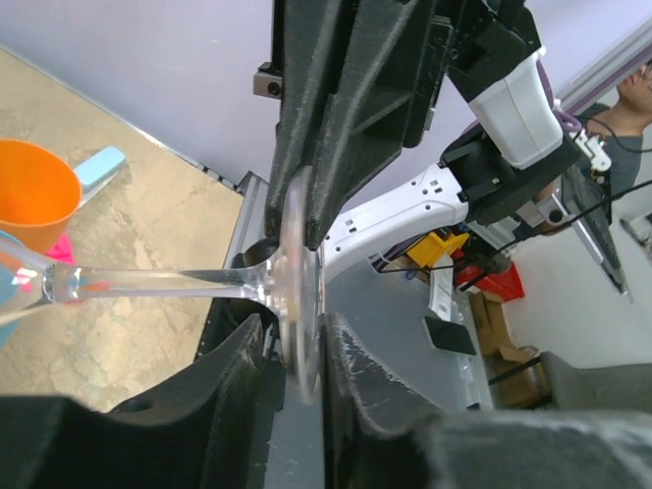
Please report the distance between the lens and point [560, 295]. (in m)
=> 2.678
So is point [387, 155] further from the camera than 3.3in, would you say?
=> Yes.
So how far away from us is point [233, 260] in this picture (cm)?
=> 64.1
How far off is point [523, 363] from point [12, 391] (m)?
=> 2.374
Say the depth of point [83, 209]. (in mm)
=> 536
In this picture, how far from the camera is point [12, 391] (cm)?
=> 38.2
